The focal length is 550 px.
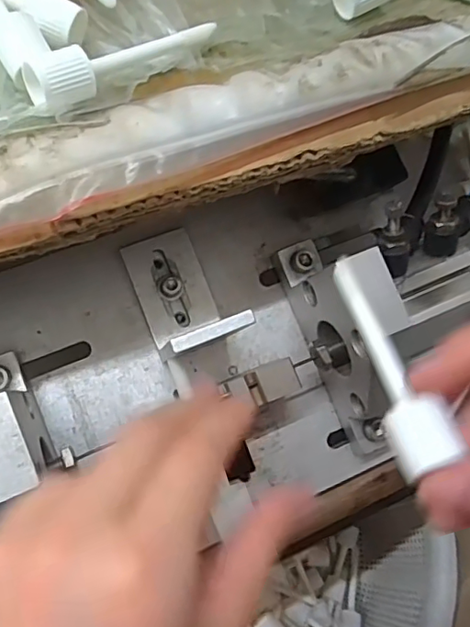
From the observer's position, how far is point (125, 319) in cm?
27.2

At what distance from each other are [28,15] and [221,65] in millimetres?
76

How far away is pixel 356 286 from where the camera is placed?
20.2cm

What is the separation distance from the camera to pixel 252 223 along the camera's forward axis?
0.966ft

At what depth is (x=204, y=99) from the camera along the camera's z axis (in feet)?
0.65

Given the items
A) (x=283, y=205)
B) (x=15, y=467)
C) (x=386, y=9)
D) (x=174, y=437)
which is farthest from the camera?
(x=283, y=205)

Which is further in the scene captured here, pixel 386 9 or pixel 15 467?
pixel 386 9

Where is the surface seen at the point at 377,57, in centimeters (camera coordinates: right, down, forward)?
(5.4, -9.7, 21.2)

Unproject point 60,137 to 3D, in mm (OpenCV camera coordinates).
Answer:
(-61, -61, 187)

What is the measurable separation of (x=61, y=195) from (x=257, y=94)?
3.17 inches

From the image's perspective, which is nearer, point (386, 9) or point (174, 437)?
point (174, 437)

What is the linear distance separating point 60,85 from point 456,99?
0.16 metres

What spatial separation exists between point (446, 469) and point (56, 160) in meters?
0.15

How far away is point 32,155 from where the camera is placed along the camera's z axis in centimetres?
18.3

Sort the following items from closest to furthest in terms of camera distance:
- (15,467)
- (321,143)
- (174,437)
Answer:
1. (174,437)
2. (15,467)
3. (321,143)

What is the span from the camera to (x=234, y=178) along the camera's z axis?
203mm

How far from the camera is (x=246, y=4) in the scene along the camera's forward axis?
24.6cm

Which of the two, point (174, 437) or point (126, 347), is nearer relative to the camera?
point (174, 437)

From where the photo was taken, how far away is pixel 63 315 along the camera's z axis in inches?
10.44

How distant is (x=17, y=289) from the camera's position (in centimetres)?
26.5

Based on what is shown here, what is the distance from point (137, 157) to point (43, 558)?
124mm

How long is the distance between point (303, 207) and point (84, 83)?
14.1 cm

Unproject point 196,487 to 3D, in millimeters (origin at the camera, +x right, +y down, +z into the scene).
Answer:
(-11, 48, 151)
